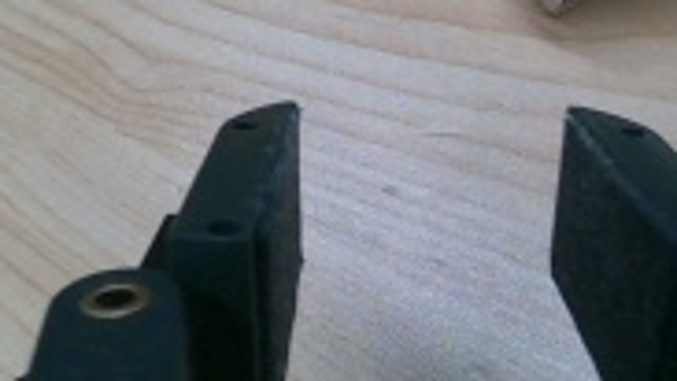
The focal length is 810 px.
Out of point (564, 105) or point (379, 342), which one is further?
point (564, 105)

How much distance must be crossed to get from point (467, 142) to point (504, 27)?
31 millimetres

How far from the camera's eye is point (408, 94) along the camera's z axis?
0.162m

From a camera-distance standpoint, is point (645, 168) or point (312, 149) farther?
point (312, 149)

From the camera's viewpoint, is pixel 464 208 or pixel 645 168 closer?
pixel 645 168

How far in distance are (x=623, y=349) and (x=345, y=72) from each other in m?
0.096

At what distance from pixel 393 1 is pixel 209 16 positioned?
4.2cm

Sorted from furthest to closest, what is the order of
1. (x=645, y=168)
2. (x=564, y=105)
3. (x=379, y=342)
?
(x=564, y=105), (x=379, y=342), (x=645, y=168)

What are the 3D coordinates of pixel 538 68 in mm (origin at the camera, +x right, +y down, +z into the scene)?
(41, -25, 162)

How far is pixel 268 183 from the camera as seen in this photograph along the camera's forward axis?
0.274 feet

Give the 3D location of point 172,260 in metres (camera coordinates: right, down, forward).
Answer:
(-0.015, 0.006, 0.074)

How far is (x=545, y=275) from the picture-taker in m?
0.138

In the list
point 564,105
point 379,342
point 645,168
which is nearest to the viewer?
point 645,168

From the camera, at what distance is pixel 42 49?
180 mm

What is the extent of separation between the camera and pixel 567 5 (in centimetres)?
16.6

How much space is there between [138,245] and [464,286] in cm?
6.0

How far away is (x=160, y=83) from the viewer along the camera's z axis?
0.171 meters

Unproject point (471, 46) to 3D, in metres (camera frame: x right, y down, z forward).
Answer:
(0.028, -0.030, 0.167)

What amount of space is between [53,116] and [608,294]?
123mm

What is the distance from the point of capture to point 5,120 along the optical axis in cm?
17.0

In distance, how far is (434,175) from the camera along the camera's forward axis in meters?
0.151

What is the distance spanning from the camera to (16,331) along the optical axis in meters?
0.144
